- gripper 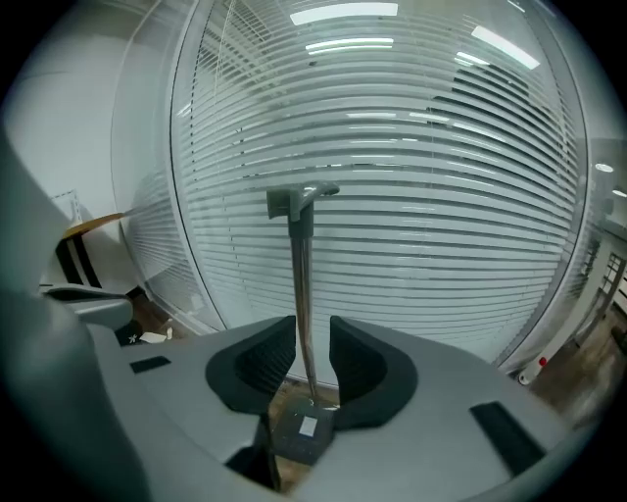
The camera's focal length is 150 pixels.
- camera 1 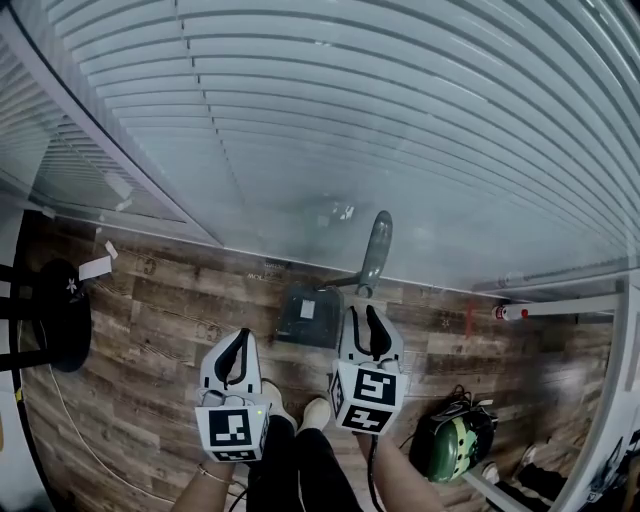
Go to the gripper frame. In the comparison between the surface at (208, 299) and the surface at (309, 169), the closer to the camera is the surface at (309, 169).
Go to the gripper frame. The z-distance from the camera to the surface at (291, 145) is 20.0 centimeters.
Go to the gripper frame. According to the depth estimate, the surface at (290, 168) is 21.4 centimeters from the camera.
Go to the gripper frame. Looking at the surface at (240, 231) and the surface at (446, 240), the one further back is the surface at (240, 231).
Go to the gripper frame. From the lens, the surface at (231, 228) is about 29.1 centimeters away.
